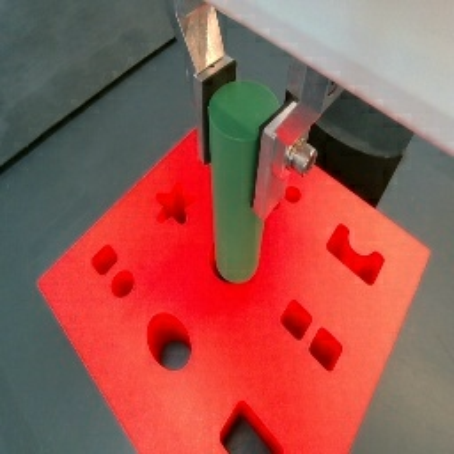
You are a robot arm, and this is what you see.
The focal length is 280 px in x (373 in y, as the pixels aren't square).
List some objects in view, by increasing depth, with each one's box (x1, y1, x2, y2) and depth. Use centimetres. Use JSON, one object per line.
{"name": "red board with holes", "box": [39, 133, 429, 454], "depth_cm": 23.8}
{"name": "black cylinder", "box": [309, 90, 413, 206], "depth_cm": 33.8}

